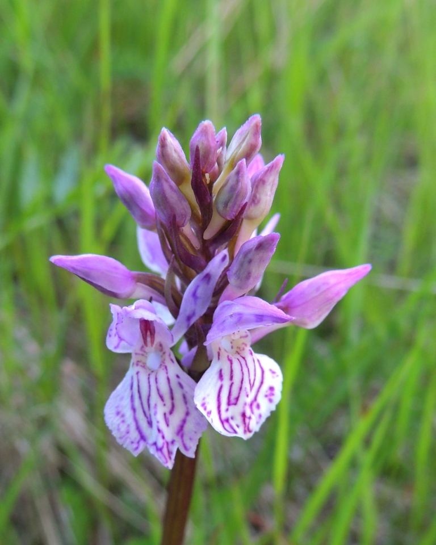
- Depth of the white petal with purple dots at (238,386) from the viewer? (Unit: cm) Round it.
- 9 cm.
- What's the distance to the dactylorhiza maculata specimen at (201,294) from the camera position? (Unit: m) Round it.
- 0.09 m.
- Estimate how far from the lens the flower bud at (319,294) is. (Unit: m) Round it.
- 0.09 m.
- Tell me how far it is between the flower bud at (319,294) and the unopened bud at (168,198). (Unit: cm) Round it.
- 2 cm.
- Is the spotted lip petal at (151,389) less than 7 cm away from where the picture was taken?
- No.
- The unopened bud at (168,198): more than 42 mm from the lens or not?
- Yes.
